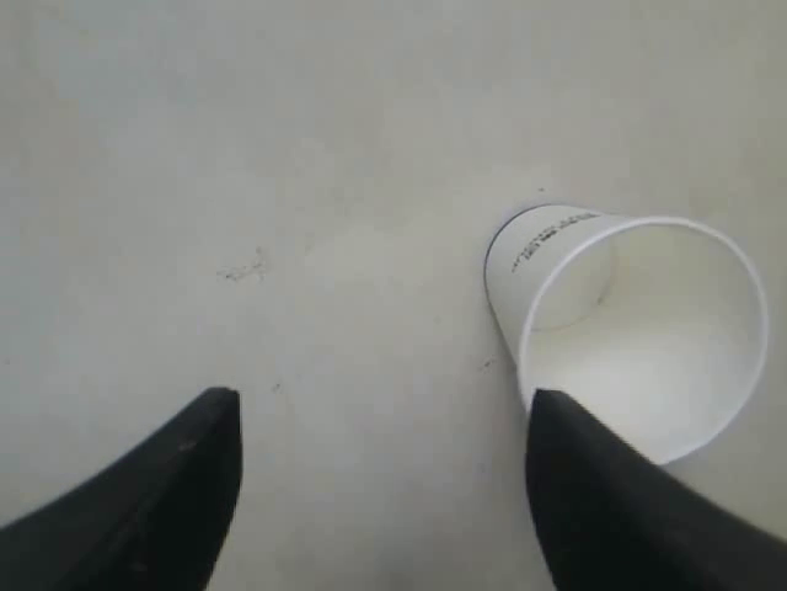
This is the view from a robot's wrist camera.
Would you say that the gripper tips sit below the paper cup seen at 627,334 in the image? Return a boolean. True
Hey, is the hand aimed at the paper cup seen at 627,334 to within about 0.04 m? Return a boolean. False
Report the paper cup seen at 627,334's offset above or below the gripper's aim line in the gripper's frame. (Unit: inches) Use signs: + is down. 1
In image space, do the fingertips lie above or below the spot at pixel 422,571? Above
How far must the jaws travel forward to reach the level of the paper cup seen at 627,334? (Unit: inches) 4
